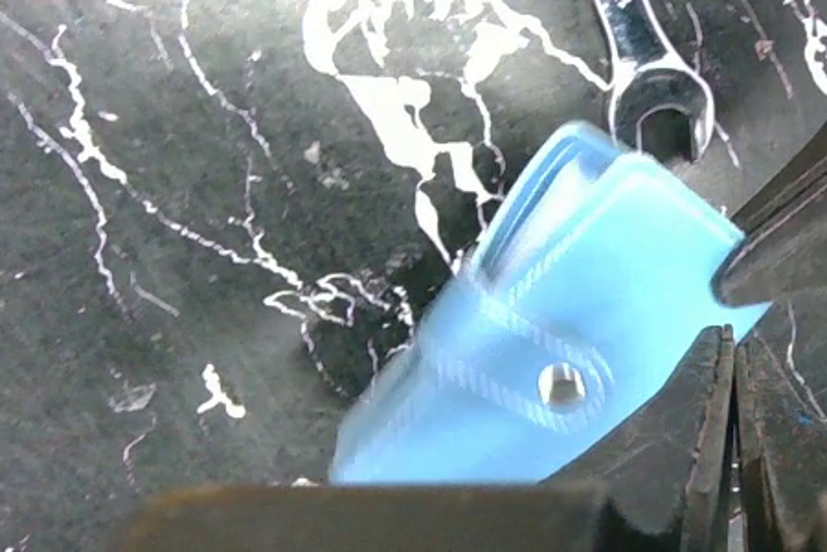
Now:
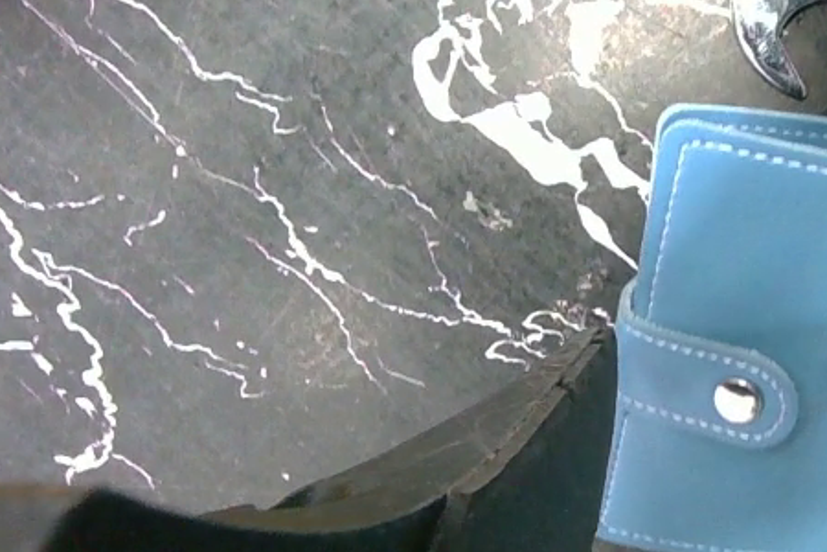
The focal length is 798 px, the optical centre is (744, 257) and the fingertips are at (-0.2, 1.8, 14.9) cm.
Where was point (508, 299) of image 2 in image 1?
[312, 253]
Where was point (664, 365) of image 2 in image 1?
[506, 342]
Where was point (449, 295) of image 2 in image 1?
[249, 232]
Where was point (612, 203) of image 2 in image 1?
[450, 200]
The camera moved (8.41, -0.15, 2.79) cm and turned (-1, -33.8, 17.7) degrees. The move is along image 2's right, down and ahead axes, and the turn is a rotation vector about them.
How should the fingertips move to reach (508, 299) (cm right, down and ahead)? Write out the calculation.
Match in image 1: (312, 253)
Lens distortion: small
Corrected for the turn = (312, 253) rotated by (1, 33.8, -17.7) degrees = (827, 288)
Disparity in x = 827 − 508 = 319 px
Pixels from centre = 827 − 744 = 83 px
Depth = (focal length × move right − pixels from centre × move ahead) ÷ disparity = (798 × 8.41 − 83 × 2.79) ÷ 319 = (6711.18 − 231.57) ÷ 319 = 6479.61 ÷ 319 = 20.3 cm
Right of the camera = (x − centre x) × depth ÷ focal length = (508 − 744) × 20.3 ÷ 798 = -6.0 cm
Down from the camera = (y − centre y) × depth ÷ focal length = (299 − 257) × 20.3 ÷ 798 = 1.1 cm
From the fingertips = (right, down, depth) − fingertips = (-6.0, 1.1, 20.3) − (-0.2, 1.8, 14.9) = (-5.8, -0.7, 5.4) cm
Between the fingers? no
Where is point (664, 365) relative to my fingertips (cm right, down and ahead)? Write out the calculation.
Match in image 1: (506, 342)
Lens distortion: small
Corrected for the turn = (506, 342) rotated by (1, 33.8, -17.7) degrees = (1019, 323)
Disparity in x = 1019 − 664 = 355 px
Pixels from centre = 1019 − 744 = 275 px
Depth = (focal length × move right − pixels from centre × move ahead) ÷ disparity = (798 × 8.41 − 275 × 2.79) ÷ 355 = (6711.18 − 767.25) ÷ 355 = 5943.93 ÷ 355 = 16.7 cm
Right of the camera = (x − centre x) × depth ÷ focal length = (664 − 744) × 16.7 ÷ 798 = -1.7 cm
Down from the camera = (y − centre y) × depth ÷ focal length = (365 − 257) × 16.7 ÷ 798 = 2.3 cm
From the fingertips = (right, down, depth) − fingertips = (-1.7, 2.3, 16.7) − (-0.2, 1.8, 14.9) = (-1.5, 0.5, 1.8) cm
Between the fingers? maybe
